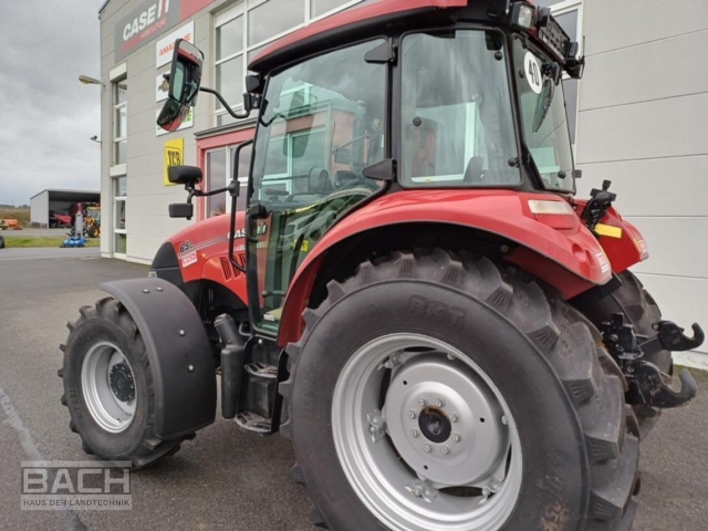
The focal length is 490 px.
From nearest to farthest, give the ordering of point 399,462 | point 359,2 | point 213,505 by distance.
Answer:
point 399,462
point 213,505
point 359,2

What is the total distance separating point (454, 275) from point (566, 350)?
1.37 feet

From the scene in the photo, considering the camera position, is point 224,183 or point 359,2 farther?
point 224,183

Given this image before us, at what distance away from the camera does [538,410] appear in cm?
147

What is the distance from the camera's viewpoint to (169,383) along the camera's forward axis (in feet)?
8.00

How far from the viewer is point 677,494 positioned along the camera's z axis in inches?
104

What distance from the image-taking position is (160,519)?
232 centimetres

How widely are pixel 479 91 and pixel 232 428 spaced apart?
268cm

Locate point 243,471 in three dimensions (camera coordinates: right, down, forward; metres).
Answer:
(-0.63, 1.18, 2.79)

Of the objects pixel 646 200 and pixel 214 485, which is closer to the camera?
pixel 214 485

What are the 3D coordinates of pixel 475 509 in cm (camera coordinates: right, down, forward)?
(44, 88, 175)

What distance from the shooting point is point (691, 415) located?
3.71 m

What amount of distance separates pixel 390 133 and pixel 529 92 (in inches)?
23.7

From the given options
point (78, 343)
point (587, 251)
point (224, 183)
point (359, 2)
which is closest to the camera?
point (587, 251)

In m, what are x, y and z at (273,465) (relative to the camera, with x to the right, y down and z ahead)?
(-0.47, 1.18, 2.87)

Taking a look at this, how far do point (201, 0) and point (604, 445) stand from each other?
529 inches

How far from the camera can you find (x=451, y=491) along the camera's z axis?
208cm

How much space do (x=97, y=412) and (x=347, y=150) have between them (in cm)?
214

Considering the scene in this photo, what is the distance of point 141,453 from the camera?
101 inches

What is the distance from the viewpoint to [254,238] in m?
2.66

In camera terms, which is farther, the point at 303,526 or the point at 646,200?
the point at 646,200

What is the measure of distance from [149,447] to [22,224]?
56.2m

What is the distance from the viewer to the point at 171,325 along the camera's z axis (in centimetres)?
258
